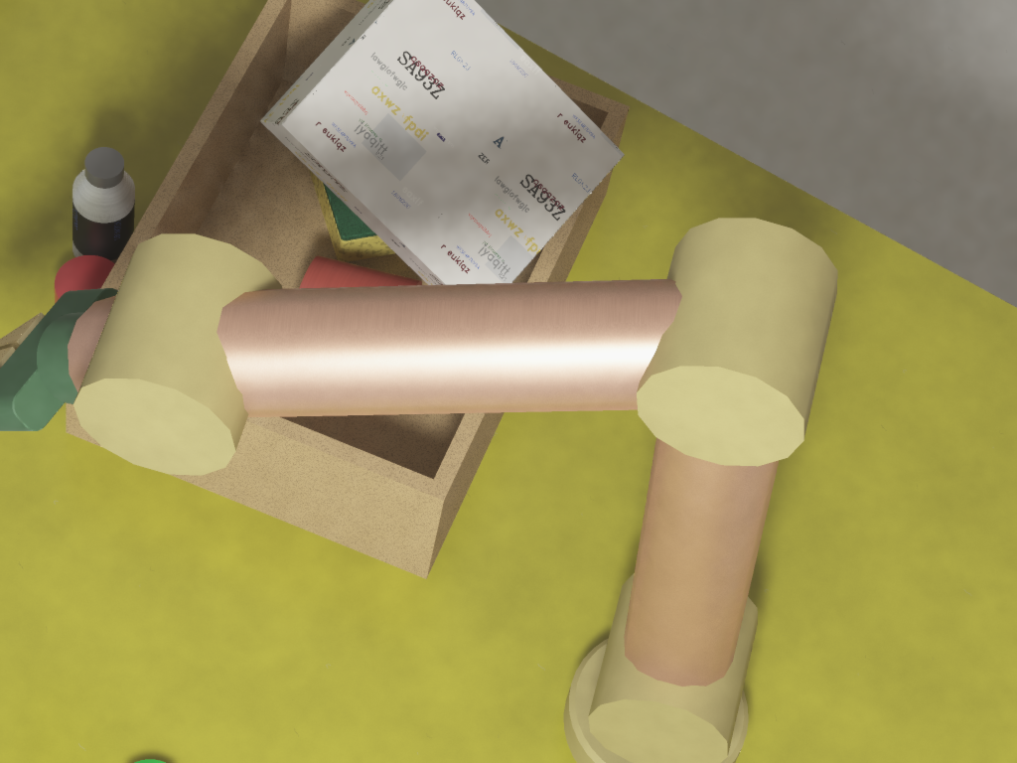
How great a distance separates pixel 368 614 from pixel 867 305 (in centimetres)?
51.1

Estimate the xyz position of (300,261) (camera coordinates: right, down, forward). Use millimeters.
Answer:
(-167, -96, 2369)

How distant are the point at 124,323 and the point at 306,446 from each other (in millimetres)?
390

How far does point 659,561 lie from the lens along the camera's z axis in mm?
1930

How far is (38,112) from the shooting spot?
95.18 inches

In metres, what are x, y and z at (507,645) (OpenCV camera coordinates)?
(-0.001, 0.198, 2.212)

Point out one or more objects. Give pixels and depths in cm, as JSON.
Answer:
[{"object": "bottle", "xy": [102, 206], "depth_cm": 227.3}]

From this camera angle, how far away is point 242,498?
2239 millimetres

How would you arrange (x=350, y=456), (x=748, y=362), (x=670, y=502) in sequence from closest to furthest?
(x=748, y=362) < (x=670, y=502) < (x=350, y=456)

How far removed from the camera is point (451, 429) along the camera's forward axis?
2303 mm

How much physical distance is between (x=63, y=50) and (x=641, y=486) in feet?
2.015

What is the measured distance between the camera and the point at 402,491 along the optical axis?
2.143 meters

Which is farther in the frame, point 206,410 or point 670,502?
point 670,502

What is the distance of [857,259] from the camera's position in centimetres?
244.5

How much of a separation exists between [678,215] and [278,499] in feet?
1.473

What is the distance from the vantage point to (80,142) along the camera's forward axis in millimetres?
2407

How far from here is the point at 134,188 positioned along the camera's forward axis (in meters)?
2.293

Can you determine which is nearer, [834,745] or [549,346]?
[549,346]
